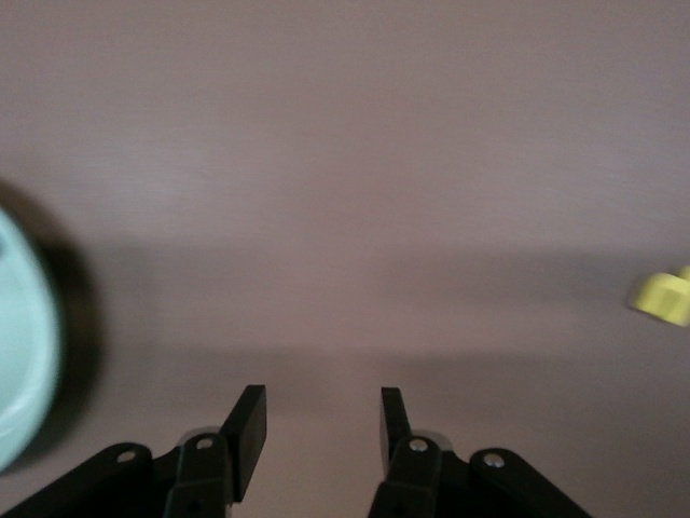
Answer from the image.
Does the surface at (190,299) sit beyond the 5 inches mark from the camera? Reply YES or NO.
YES
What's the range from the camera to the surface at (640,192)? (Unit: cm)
23.6
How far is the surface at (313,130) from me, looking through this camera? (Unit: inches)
9.5
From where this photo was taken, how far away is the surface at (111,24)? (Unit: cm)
24.0
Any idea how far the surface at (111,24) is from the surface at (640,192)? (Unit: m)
0.319
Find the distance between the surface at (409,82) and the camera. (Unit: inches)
9.3
